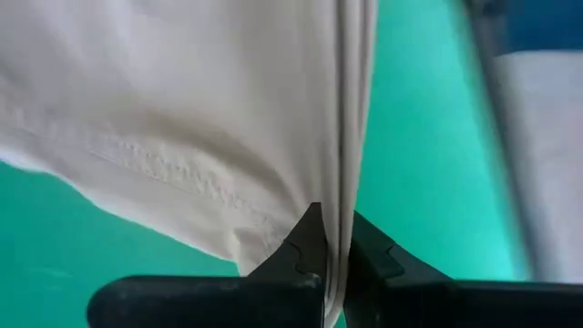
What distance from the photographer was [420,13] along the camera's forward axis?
0.570 feet

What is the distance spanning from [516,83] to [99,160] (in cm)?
25.1

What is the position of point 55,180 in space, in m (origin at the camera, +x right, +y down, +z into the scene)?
(-0.120, 0.007, 0.146)

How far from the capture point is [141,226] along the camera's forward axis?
0.15 metres

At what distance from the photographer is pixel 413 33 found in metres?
0.17

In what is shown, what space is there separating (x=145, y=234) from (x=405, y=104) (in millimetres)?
164

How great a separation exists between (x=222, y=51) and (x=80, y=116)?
0.252ft

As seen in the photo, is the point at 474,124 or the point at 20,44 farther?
the point at 474,124

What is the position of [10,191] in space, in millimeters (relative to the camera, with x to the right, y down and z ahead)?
(-139, 12, 143)

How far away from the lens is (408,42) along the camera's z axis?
0.570 feet

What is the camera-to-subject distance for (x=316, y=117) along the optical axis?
0.526 ft

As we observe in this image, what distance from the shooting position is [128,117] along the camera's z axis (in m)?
0.15

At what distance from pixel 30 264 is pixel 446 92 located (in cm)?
24.8

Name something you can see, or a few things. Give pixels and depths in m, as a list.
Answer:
- stitched hem (173,169): 0.152 m

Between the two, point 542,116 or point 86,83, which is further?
point 542,116

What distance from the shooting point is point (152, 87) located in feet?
0.48

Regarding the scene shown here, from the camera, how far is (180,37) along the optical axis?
146 mm
